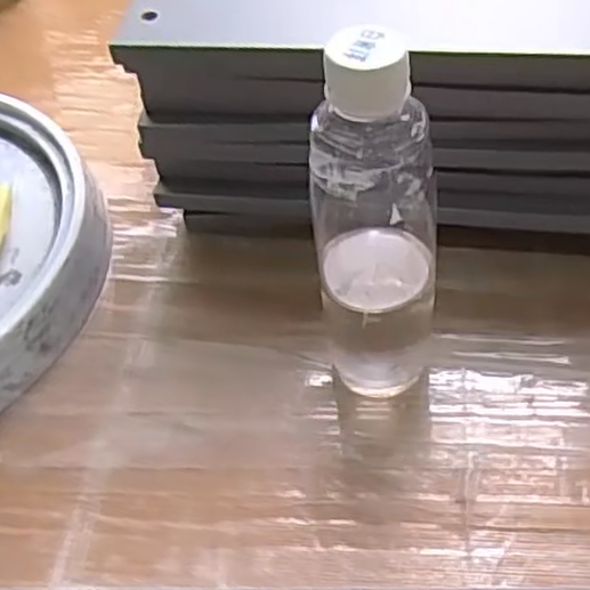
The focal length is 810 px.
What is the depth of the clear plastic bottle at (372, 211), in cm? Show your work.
Opposite edges: (358, 24), (391, 396)
Physical span ≈ 16.8 cm
Span in pixels = sqrt((391 - 358)^2 + (396 - 24)^2) = 373 px
Depth = focal length * physical span / span in pixels = 810 * 16.8 / 373 = 36.5 cm
